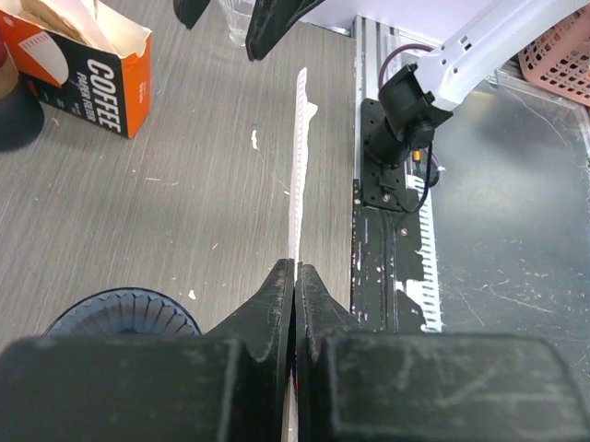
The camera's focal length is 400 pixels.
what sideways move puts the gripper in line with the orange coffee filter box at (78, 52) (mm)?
218 to the left
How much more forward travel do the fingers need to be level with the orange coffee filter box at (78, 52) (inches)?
12.0
